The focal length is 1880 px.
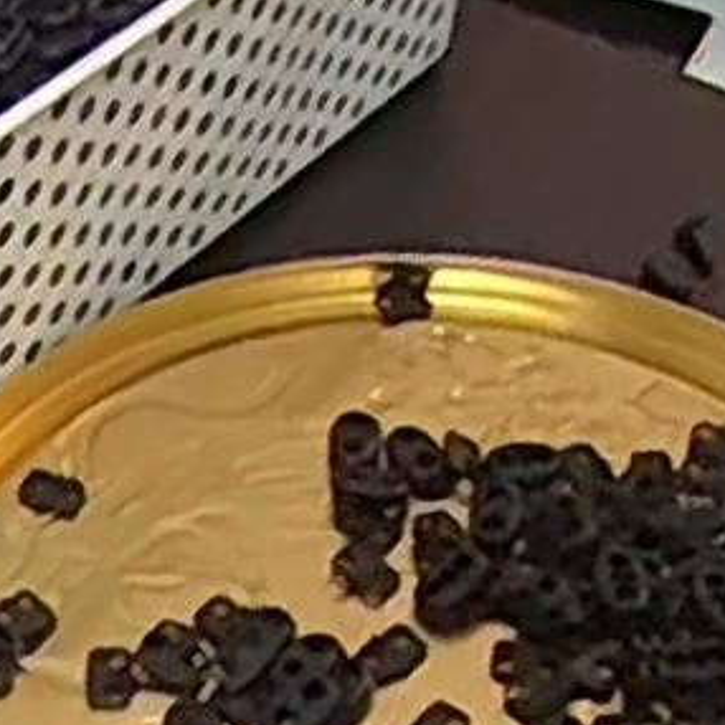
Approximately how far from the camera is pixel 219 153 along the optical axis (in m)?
0.587

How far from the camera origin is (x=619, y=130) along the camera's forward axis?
742 mm

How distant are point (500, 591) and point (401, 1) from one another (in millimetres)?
241

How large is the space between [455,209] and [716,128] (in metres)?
0.112

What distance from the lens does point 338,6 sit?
0.613 m

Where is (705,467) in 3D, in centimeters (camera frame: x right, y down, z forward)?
(9.5, 3.0, 53.7)

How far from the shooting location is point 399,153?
0.735 m

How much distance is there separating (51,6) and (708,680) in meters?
0.317

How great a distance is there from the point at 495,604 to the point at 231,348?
12.5 cm

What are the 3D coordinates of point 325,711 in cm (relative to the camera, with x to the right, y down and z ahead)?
(-0.9, 8.6, 46.3)

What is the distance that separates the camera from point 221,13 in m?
0.547

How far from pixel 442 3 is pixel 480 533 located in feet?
0.788

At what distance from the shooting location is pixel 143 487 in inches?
20.62

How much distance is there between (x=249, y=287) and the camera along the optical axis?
23.03 inches

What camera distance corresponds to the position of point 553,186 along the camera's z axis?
77.2 centimetres

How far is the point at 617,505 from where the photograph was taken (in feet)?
1.703

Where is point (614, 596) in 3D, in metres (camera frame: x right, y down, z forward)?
(0.064, 0.060, 0.489)

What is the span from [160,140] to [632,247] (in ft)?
0.924
